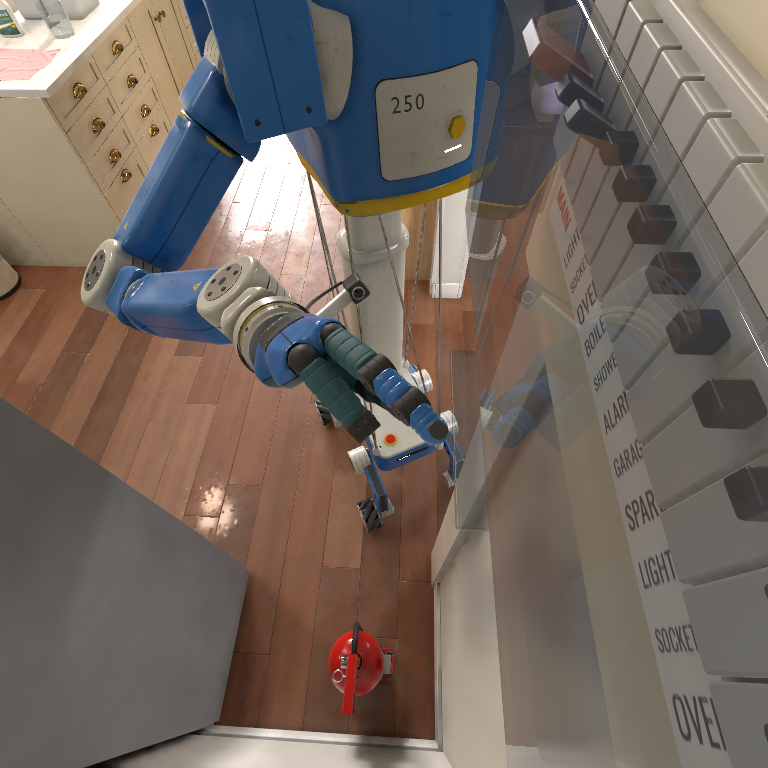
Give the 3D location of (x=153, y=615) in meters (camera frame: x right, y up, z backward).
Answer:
(-0.507, -0.509, -0.966)

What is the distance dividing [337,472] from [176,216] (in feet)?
4.48

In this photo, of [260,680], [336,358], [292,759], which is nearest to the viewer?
[336,358]

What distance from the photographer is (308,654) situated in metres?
1.46

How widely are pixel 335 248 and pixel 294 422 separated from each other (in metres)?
1.13

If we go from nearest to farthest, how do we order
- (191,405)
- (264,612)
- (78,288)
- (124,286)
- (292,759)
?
1. (124,286)
2. (292,759)
3. (264,612)
4. (191,405)
5. (78,288)

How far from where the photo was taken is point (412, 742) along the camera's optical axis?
1268 mm

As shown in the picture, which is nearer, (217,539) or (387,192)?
(387,192)

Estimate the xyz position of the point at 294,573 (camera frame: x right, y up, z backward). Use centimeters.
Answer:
(-32.4, -68.7, -159.2)

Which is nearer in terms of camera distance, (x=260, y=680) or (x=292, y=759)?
(x=292, y=759)

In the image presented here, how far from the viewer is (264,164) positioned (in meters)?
3.00

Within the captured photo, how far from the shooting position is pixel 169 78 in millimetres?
2647

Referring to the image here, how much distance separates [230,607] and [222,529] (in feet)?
1.09

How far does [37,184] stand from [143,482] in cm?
150.0

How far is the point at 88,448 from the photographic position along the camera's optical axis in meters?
1.87

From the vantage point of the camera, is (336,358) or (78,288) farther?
(78,288)

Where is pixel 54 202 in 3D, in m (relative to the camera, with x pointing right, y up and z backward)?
(-1.596, 0.879, -2.128)

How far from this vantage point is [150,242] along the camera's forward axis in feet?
1.86

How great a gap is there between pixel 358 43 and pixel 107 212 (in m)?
2.14

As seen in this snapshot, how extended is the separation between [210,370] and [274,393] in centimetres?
34.8

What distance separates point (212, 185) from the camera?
0.57 m

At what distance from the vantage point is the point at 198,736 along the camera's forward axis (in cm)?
124.5

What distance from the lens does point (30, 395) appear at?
6.631 ft
